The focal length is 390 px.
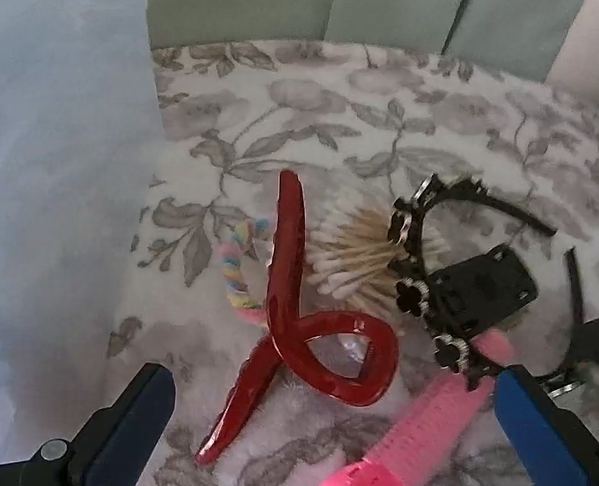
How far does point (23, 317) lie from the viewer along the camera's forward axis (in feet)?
0.34

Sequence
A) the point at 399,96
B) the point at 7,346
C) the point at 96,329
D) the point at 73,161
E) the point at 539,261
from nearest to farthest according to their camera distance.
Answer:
the point at 7,346 < the point at 73,161 < the point at 96,329 < the point at 539,261 < the point at 399,96

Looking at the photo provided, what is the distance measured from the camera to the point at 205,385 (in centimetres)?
16.5

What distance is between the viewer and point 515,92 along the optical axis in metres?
0.31

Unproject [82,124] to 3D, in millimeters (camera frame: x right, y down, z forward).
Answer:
(-88, -48, 136)

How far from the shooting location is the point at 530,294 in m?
0.17

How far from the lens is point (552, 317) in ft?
0.60

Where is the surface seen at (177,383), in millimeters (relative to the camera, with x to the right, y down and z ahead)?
(-56, 63, 165)

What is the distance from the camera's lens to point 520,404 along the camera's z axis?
0.08 meters

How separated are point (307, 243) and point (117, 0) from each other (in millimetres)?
139

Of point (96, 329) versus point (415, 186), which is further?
point (415, 186)

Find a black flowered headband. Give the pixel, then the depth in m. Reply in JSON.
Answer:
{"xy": [423, 278], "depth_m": 0.153}

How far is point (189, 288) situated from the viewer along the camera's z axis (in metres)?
0.19

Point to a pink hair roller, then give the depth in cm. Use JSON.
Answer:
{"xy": [397, 450], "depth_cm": 12.7}

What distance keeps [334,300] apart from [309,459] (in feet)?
0.23

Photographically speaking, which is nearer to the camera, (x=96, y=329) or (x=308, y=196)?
(x=96, y=329)

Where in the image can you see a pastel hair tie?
(238, 271)

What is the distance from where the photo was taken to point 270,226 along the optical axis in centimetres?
20.9

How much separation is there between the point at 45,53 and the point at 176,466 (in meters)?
0.16

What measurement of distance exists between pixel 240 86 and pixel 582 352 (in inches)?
11.47
